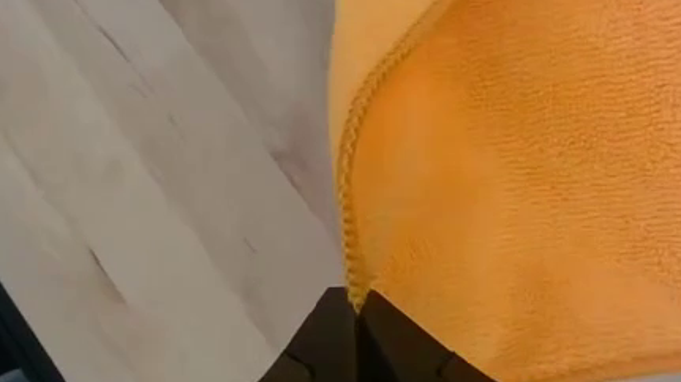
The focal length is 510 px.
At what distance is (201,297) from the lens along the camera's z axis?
0.647ft

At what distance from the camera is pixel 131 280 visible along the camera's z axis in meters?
0.206

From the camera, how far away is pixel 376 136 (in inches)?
5.77

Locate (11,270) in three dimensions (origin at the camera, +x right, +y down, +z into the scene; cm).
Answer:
(-15.1, 3.7, 22.5)

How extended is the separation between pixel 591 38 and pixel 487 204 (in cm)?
5.3

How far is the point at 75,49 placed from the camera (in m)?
0.205

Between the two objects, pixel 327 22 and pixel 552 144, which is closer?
pixel 552 144

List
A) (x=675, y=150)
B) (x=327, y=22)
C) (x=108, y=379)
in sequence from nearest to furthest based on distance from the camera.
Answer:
(x=675, y=150) → (x=327, y=22) → (x=108, y=379)

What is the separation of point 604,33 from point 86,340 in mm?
225

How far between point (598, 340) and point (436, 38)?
9.8 centimetres

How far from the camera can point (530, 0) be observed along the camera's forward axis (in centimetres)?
14.8

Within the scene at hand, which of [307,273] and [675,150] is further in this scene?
[307,273]

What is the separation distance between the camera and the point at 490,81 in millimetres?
151

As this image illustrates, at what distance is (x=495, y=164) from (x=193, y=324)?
129mm

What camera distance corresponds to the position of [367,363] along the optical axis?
8.3 cm

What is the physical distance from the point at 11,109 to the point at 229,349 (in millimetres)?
141

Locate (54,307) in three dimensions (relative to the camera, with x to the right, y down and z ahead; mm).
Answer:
(-128, 52, 220)

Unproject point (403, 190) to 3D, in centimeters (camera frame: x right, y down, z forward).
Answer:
(1.8, 0.0, 14.7)

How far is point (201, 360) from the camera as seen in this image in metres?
0.200

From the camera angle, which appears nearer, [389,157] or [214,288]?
[389,157]

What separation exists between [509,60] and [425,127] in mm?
30

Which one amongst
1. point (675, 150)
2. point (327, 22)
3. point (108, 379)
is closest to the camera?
point (675, 150)

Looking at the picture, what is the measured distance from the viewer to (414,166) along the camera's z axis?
148 mm
